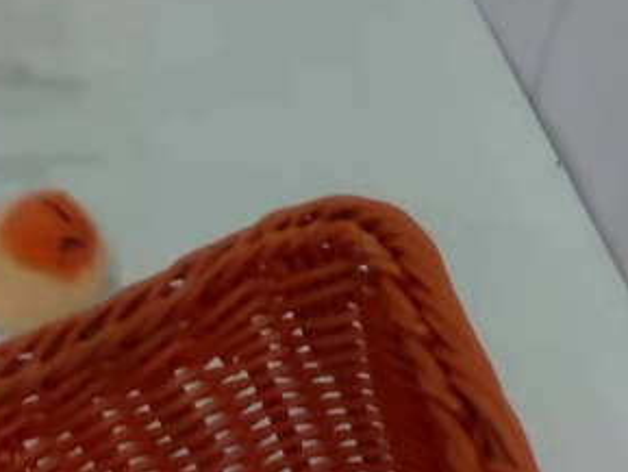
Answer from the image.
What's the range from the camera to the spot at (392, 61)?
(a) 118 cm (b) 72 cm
b
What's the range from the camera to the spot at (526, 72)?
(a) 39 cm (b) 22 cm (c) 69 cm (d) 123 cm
c
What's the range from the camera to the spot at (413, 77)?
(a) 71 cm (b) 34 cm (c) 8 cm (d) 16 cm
a
